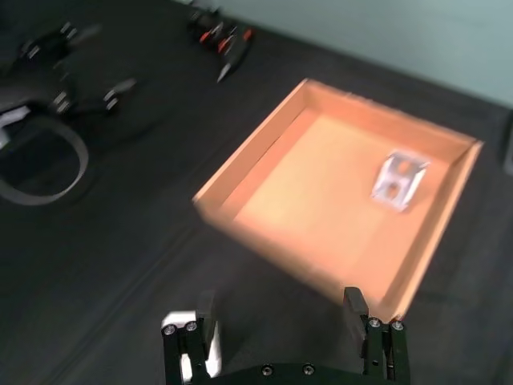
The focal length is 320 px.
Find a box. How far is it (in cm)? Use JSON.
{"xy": [289, 196], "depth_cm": 33.6}
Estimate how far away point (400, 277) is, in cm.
27.5
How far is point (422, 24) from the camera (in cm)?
62.2
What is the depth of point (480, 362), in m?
0.240
